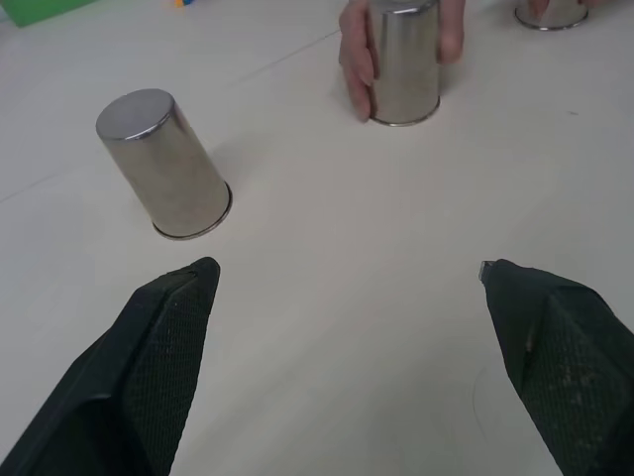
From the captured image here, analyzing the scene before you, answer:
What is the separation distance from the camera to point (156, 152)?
218mm

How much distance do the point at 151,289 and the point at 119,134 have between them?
0.547 feet

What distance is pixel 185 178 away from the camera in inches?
9.31

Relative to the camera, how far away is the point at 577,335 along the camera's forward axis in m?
0.064

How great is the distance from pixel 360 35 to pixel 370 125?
0.062 metres

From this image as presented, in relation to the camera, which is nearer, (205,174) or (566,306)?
(566,306)

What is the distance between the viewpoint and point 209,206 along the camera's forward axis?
257 mm

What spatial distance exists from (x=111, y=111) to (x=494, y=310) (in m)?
0.225

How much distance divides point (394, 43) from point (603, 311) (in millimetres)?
232

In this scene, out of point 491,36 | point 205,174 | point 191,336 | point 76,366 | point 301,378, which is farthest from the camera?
point 491,36

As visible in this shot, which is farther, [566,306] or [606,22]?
[606,22]

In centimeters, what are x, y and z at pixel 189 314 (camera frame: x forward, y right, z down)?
(8.1, -2.6, 1.6)

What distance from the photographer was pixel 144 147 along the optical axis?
21.3 cm

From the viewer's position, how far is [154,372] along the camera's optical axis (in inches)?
2.53

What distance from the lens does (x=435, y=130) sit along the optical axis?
279 mm

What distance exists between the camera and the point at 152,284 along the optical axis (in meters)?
0.080

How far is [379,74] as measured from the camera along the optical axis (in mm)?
270

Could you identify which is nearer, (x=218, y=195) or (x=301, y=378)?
(x=301, y=378)

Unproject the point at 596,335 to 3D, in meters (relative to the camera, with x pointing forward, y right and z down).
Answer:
(0.062, 0.045, 0.016)

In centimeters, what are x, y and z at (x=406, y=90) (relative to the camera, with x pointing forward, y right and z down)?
(27.3, 6.3, -10.4)

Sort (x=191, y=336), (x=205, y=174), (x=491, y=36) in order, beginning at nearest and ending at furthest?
(x=191, y=336), (x=205, y=174), (x=491, y=36)

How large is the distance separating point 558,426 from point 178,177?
219 mm

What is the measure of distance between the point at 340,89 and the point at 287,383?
0.243 metres
